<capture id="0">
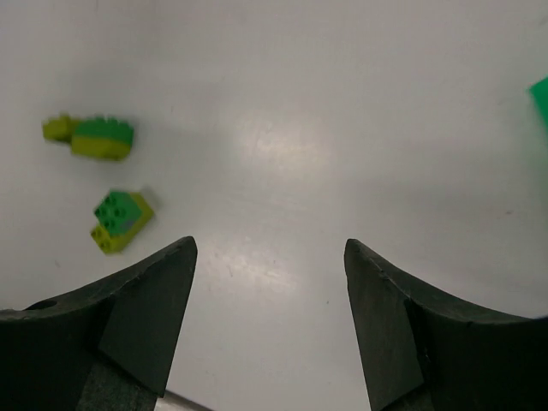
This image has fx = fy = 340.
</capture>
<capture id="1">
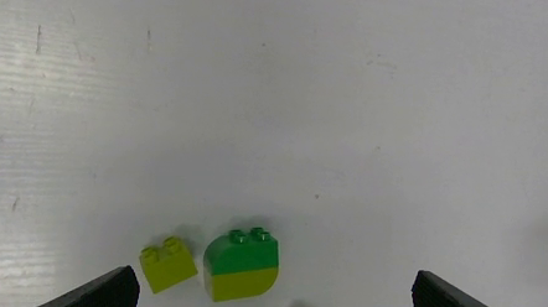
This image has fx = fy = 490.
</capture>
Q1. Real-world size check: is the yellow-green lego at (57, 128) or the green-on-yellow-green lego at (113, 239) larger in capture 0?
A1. The green-on-yellow-green lego

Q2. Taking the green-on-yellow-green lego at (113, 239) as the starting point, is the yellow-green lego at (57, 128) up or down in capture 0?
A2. Up

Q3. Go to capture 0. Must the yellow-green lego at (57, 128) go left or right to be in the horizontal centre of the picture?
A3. Right

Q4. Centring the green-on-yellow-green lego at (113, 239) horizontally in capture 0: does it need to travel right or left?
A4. Right

